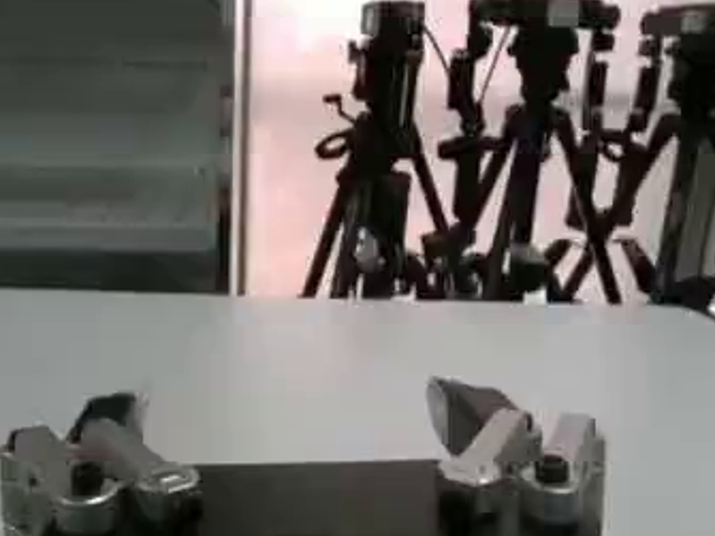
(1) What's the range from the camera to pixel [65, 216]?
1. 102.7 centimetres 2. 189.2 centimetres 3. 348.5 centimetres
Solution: 1. 102.7 centimetres
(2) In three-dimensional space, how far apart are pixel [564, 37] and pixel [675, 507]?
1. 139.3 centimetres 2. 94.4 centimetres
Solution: 2. 94.4 centimetres
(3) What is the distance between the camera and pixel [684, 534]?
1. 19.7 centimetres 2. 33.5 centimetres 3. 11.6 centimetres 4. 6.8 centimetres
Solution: 2. 33.5 centimetres
